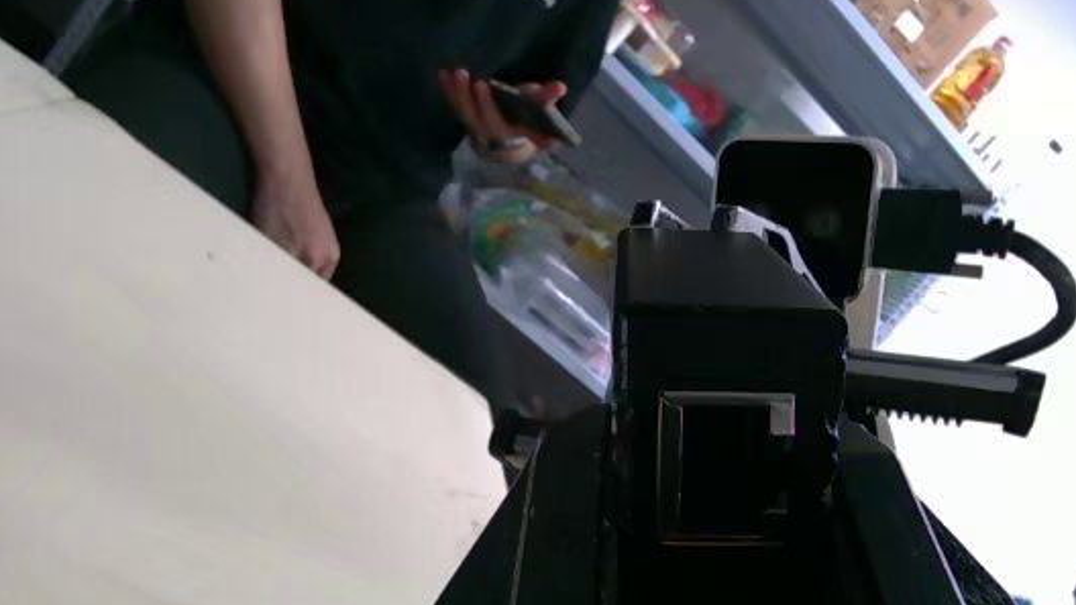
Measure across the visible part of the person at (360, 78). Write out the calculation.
True span: about 43.3 cm
Edge pixels: (133, 8), (524, 129)
Span in the image = sqrt((524 - 133)^2 + (129 - 8)^2) = 409 px
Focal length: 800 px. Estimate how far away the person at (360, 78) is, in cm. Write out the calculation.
Depth = focal length * true span / span in the image = 800 * 43.3 / 409 = 84.7 cm
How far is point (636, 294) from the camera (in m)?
0.078
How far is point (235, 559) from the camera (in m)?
0.306
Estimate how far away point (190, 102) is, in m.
0.795
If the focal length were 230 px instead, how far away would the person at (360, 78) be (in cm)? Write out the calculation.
Depth = focal length * true span / span in the image = 230 * 43.3 / 409 = 24.3 cm
